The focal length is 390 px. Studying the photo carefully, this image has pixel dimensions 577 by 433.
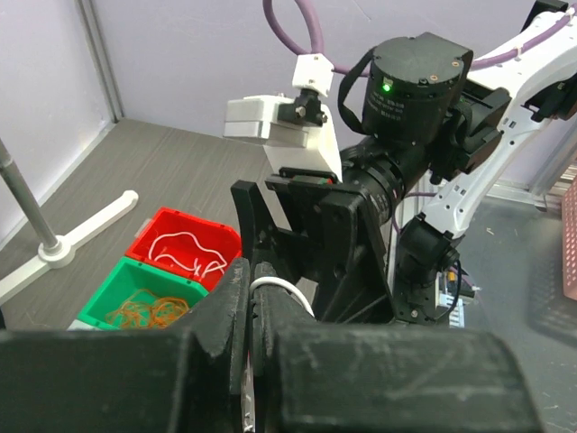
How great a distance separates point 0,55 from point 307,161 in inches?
27.29

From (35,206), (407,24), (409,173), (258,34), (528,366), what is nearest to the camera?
(409,173)

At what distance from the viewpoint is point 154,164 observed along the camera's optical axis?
0.879 meters

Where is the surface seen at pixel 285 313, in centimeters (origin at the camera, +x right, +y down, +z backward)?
(-0.1, 2.2, -9.0)

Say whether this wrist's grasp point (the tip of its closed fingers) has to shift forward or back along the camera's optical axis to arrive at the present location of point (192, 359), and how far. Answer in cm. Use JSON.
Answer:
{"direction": "back", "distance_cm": 11.0}

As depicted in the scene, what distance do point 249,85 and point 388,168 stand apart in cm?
65.4

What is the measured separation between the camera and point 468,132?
1.013ft

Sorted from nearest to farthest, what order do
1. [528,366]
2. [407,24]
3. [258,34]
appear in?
1. [528,366]
2. [407,24]
3. [258,34]

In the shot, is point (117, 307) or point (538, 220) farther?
point (538, 220)

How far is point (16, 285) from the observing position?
0.629m

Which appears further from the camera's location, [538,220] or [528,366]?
[538,220]

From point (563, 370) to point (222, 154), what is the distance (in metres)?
0.751

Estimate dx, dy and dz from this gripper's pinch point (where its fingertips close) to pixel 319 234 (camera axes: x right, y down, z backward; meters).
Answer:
(0.036, -0.007, -0.118)

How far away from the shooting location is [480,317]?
678mm

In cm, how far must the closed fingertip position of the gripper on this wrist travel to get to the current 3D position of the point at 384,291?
13.1

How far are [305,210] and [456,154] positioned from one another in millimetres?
140

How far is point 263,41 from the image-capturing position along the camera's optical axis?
0.790 metres

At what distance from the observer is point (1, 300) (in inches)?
24.17

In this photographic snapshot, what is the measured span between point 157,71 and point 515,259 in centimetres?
85.4

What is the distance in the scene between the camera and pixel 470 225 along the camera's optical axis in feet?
2.685

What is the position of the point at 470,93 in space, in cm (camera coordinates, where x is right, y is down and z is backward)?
(15.0, -10.3, -33.8)

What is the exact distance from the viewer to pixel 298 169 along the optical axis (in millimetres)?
258

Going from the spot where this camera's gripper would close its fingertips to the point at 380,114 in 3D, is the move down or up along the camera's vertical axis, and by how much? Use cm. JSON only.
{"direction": "up", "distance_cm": 8.7}

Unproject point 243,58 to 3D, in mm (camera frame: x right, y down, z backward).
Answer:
(-96, -337, -823)

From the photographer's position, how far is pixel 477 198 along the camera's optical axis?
57.4cm

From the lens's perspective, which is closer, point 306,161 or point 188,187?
point 306,161

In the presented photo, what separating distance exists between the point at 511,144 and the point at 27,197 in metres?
0.682
